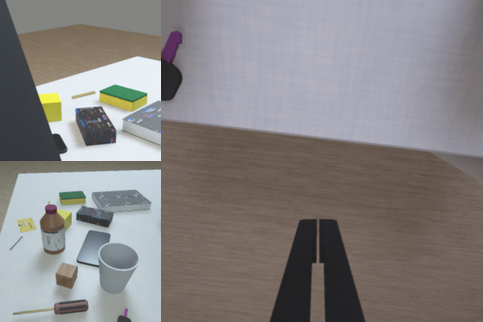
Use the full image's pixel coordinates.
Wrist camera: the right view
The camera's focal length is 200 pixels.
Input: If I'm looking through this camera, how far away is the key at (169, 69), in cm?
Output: Around 13.1 centimeters.
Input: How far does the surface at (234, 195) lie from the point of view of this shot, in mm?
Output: Around 1036 millimeters.
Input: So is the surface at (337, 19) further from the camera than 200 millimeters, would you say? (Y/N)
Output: N.
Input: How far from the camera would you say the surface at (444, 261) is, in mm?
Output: Around 1127 millimeters.
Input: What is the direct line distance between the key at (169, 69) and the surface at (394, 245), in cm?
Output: Around 122.2 centimeters.
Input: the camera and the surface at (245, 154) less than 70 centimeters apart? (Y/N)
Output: N.
